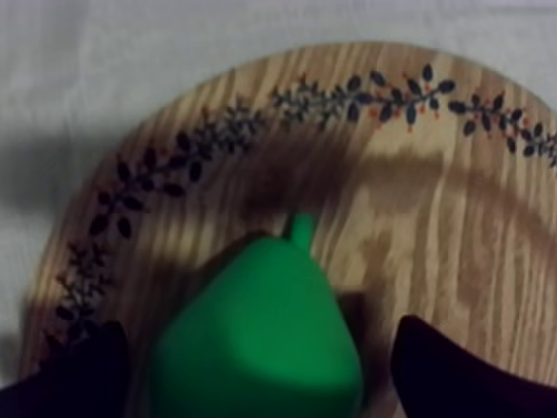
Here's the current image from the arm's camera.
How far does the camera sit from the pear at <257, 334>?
13 cm
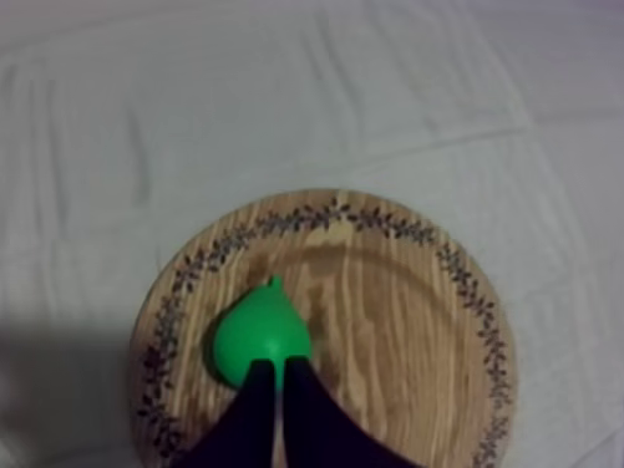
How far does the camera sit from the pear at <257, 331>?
35 cm
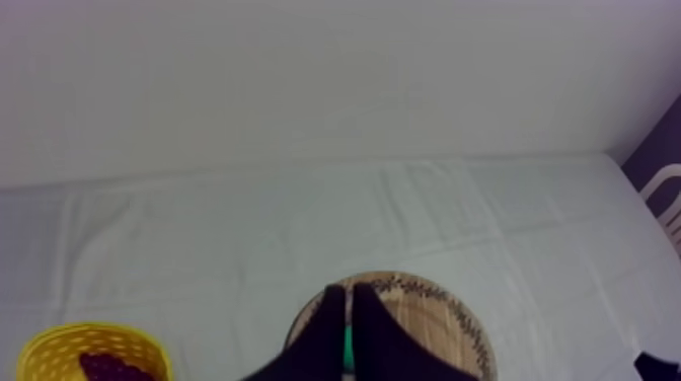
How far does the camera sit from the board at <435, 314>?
59 cm
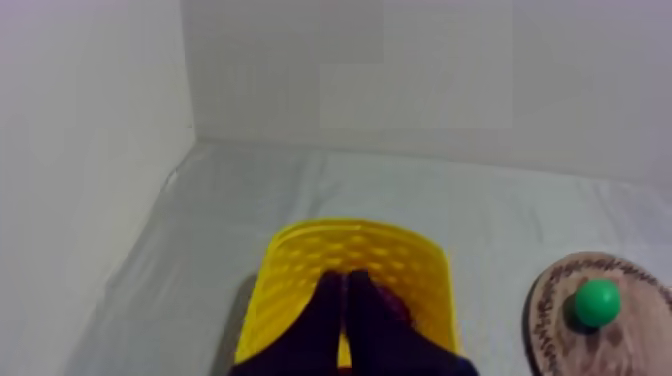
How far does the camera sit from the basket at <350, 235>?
45 cm
